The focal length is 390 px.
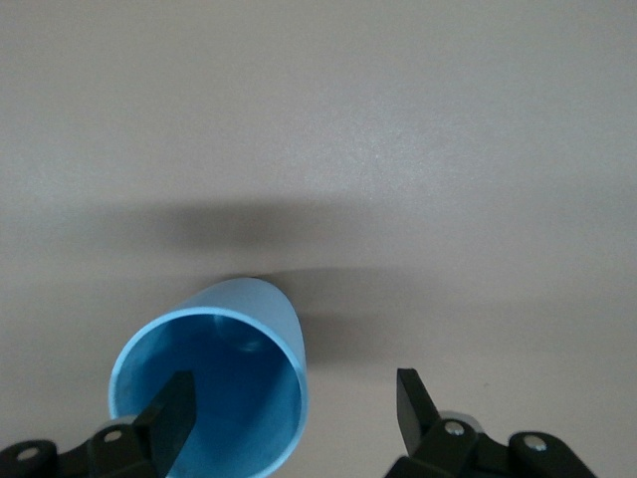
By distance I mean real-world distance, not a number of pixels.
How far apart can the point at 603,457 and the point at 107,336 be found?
1.156 ft

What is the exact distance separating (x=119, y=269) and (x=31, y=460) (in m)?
0.166

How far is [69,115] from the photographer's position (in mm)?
233

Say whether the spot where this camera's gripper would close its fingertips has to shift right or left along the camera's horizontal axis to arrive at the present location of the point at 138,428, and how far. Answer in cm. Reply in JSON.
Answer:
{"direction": "left", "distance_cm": 4.4}

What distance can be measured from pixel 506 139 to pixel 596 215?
7.8cm

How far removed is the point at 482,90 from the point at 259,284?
0.589 ft

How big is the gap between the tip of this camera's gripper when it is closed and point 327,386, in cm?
10.5

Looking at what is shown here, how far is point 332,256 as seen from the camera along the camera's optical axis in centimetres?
24.7

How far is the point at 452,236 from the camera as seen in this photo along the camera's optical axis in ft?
0.807

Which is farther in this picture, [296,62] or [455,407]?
[455,407]

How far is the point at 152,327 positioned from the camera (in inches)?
5.77

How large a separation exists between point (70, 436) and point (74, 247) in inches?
5.25

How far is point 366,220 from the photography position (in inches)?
9.60

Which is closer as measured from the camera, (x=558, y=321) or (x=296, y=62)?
(x=296, y=62)

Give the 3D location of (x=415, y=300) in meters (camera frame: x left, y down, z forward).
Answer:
(-0.062, 0.039, 0.252)

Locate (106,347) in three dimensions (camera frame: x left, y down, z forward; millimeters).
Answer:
(143, 71, 255)

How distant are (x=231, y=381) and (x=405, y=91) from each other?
0.201 meters

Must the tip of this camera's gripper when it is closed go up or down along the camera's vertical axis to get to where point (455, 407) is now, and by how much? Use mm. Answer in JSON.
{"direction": "down", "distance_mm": 55}

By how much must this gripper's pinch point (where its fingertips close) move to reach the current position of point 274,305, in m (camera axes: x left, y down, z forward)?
(0.013, -0.027, 0.034)

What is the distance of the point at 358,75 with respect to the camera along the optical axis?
23.1 centimetres

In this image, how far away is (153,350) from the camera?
178mm

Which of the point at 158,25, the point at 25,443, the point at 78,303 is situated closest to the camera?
the point at 25,443

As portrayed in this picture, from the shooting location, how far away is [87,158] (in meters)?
0.237

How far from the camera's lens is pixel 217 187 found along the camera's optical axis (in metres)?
0.240

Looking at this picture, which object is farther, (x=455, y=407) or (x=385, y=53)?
(x=455, y=407)

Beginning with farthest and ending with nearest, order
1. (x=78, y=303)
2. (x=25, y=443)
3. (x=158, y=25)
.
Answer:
1. (x=78, y=303)
2. (x=158, y=25)
3. (x=25, y=443)

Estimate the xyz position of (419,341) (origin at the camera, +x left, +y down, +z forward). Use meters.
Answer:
(-0.066, 0.067, 0.256)
